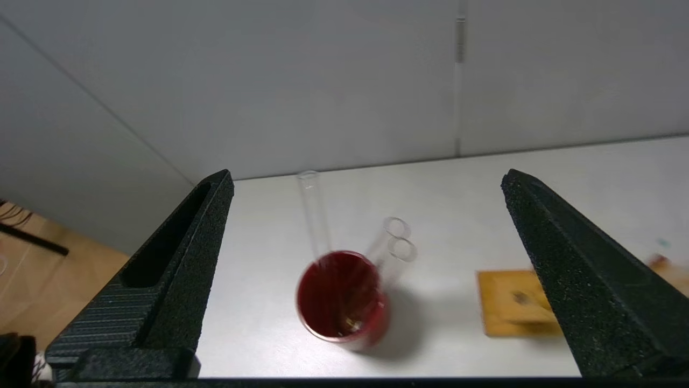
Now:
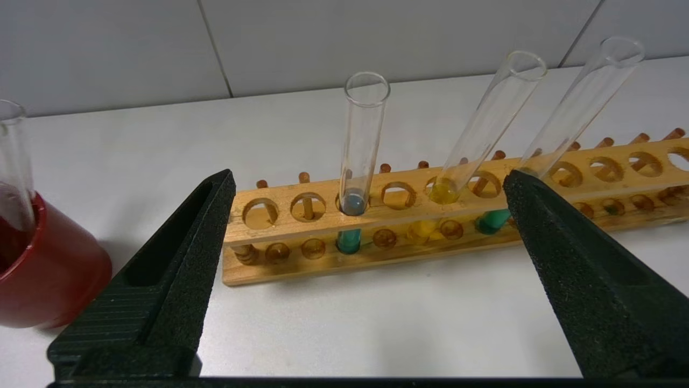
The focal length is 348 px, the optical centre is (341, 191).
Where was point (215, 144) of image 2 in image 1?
[452, 203]
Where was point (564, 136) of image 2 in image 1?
out of view
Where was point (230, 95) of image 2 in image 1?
[457, 155]
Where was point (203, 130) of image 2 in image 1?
[439, 188]
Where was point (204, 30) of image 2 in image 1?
[455, 112]
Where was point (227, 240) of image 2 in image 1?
[529, 318]
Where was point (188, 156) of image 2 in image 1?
[430, 213]
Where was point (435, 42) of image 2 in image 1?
out of view
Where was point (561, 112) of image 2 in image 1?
out of view
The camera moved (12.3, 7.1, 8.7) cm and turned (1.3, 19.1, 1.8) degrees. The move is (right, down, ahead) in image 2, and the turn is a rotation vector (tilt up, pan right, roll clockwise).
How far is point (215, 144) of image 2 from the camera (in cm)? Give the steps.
Match in image 1: (452, 203)
Lens distortion: small
Corrected for the turn = (452, 203) rotated by (-1.3, -19.1, -1.8) degrees = (333, 209)
Parallax in x = 333 - 215 = 118 px
Pixels from centre = 333 - 341 = -8 px
Depth = (focal length × move right - pixels from centre × move ahead) / parallax = (348 × 12.3 - (-8) × 8.7) / 118 = (4280.4 - (-69.6)) / 118 = 4350 / 118 = 36.9 cm
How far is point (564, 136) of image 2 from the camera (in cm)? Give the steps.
Match in image 1: out of view, so can't triangulate
Estimated depth ≈ 18.5 cm
